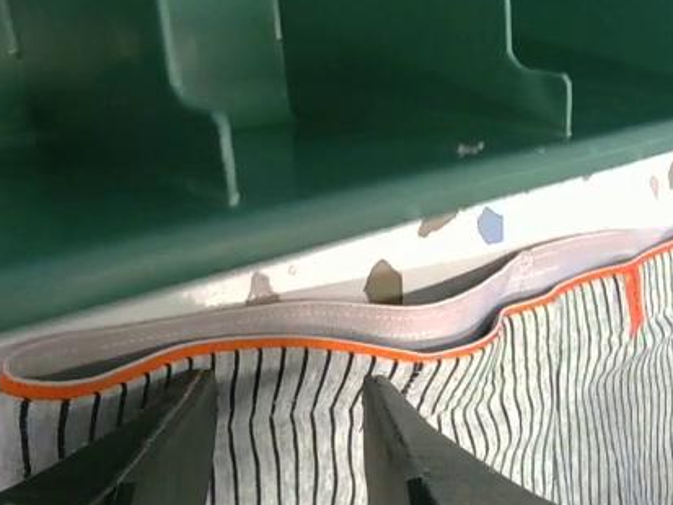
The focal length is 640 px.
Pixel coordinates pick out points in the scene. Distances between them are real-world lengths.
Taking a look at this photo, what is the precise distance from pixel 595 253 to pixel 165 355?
6.92 inches

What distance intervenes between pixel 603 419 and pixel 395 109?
19.9cm

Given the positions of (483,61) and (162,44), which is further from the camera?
(483,61)

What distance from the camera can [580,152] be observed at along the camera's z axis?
3.72 inches

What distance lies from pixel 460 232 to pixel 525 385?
66 mm

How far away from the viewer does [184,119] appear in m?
0.070

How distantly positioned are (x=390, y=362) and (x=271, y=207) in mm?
126

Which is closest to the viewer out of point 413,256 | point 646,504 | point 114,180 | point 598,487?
point 114,180

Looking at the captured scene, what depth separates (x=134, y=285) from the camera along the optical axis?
0.181ft

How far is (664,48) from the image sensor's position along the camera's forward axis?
0.462 ft

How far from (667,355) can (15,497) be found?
0.954 ft

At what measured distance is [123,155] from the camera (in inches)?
3.43

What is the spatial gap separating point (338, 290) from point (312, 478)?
0.177 ft

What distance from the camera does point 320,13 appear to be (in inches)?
5.55

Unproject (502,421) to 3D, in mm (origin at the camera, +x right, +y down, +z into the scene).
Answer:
(59, 60, 224)

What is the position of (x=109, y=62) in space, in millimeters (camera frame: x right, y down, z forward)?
(-30, -25, 84)

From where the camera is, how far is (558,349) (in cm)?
23.7

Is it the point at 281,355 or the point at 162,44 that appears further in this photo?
the point at 281,355

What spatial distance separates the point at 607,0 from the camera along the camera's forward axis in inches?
5.88

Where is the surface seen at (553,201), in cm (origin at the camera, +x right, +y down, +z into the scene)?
(7.9, -1.8, 23.3)

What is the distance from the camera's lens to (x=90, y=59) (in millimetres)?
90

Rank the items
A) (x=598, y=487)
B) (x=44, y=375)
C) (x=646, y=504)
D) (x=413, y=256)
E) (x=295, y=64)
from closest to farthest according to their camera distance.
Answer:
(x=44, y=375), (x=295, y=64), (x=413, y=256), (x=598, y=487), (x=646, y=504)
